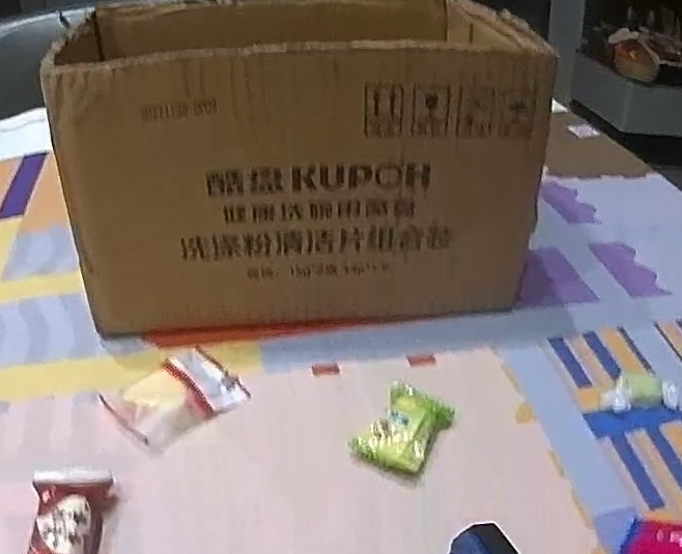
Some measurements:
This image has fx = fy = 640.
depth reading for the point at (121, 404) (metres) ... 0.278
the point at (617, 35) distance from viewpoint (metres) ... 2.177
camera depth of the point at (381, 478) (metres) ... 0.261
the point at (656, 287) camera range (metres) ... 0.393
